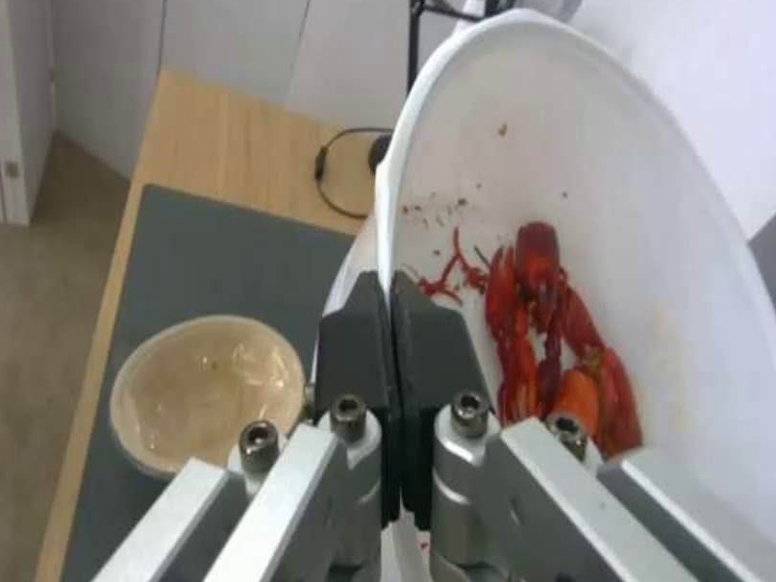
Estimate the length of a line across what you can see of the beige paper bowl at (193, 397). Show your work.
True size ≈ 20.8 cm
Edge pixels: (116, 436), (292, 348)
Size in the image = √((292 − 116)² + (436 − 348)²) = 197 px
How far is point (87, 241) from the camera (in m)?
1.540
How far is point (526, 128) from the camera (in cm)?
20.9
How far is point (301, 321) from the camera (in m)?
0.703
